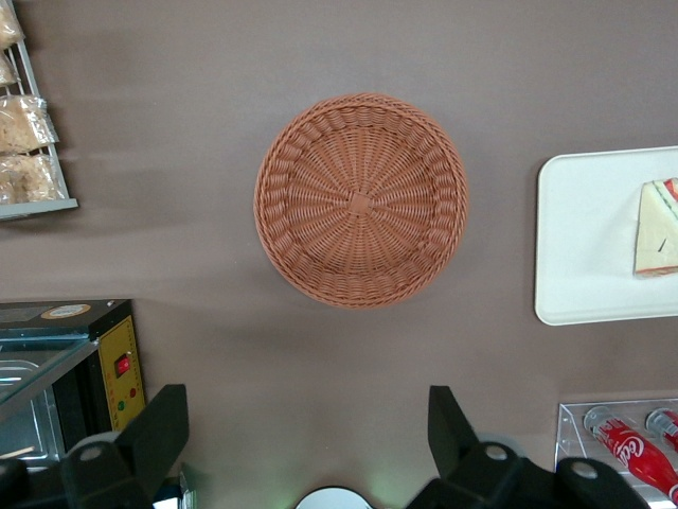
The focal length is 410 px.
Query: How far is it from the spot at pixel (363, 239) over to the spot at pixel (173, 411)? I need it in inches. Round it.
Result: 19 inches.
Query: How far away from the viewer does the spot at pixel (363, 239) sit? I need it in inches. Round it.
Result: 24 inches.
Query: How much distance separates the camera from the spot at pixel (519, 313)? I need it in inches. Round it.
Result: 26 inches.
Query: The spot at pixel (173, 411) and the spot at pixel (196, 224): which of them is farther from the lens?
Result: The spot at pixel (196, 224).
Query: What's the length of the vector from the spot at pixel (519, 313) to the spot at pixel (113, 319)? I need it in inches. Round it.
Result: 24 inches.
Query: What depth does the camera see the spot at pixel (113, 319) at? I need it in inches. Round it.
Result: 23 inches.
